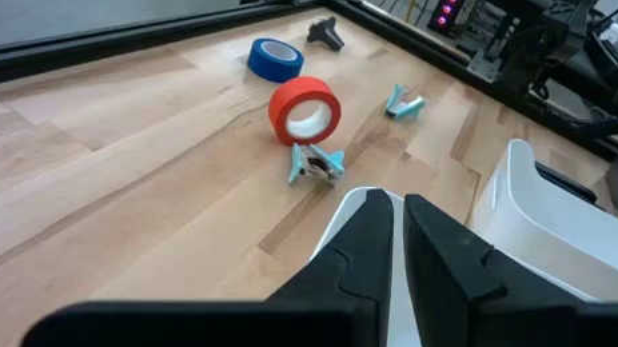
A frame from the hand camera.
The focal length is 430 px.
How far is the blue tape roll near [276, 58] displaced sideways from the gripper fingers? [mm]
Left by 101 millimeters

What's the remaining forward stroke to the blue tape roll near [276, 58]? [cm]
37.7 centimeters

